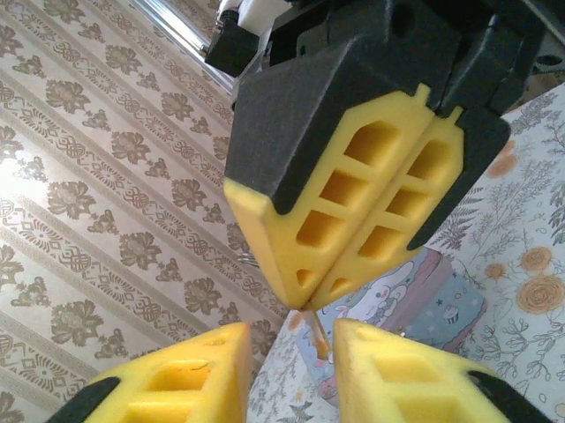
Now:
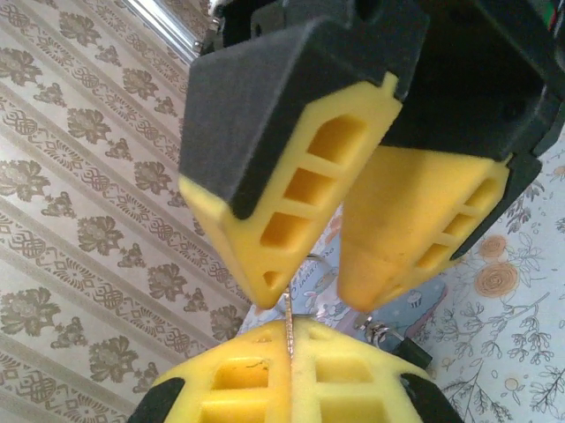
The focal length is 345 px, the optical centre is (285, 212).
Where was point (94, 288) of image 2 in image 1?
[134, 301]
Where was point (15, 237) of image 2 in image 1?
[64, 252]
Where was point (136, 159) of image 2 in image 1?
[173, 178]
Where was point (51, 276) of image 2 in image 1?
[96, 289]
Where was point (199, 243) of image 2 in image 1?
[233, 258]
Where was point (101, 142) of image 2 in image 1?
[142, 162]
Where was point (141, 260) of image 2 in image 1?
[178, 274]
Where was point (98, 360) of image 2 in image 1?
hidden
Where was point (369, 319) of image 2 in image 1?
[402, 335]
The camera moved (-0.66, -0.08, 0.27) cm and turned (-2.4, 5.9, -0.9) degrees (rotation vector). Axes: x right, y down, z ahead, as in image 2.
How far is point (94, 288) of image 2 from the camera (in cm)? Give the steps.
Match in image 1: (134, 301)
Lens distortion: small
Without the rotation = (134, 301) rotated by (2.4, -5.9, 0.9) degrees = (90, 287)
Shift in x = 90 - 94 = -4 px, too small to triangulate
Depth ≈ 53.2 cm
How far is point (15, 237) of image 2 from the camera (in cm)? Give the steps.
Match in image 1: (64, 252)
Lens distortion: small
Without the rotation = (64, 252) rotated by (2.4, -5.9, 0.9) degrees = (11, 236)
Shift in x = 11 - 15 = -4 px, too small to triangulate
Depth ≈ 49.0 cm
